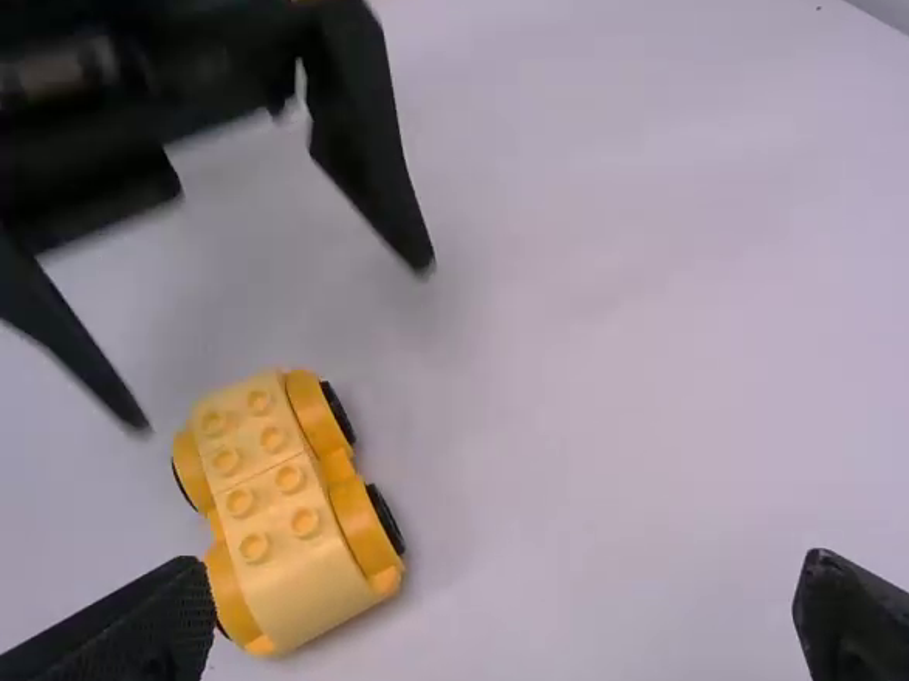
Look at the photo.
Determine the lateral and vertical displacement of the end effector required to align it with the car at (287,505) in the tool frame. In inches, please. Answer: left by 2.6; down by 2.0
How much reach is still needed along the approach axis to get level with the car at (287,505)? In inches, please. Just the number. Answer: 3.2
